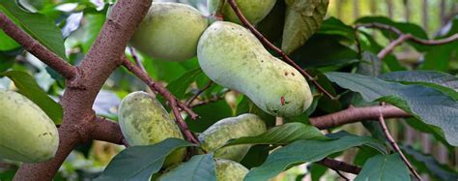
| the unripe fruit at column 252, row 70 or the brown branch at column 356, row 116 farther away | brown branch |
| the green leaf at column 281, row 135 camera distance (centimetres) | 89 |
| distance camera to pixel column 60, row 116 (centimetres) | 86 |
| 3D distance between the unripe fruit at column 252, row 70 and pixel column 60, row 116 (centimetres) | 18 |
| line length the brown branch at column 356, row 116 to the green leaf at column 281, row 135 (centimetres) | 24 |
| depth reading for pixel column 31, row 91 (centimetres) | 86 |
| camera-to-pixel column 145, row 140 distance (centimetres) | 87 |
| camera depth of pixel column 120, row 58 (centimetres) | 87 |
